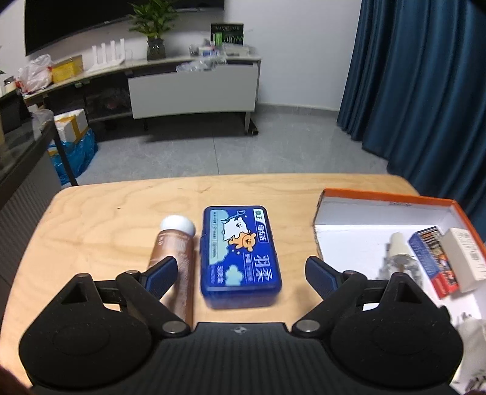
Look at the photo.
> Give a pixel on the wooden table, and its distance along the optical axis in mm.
(x=106, y=219), 209 mm
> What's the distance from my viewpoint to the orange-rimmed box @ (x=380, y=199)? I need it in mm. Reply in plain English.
Approximately 181 mm.
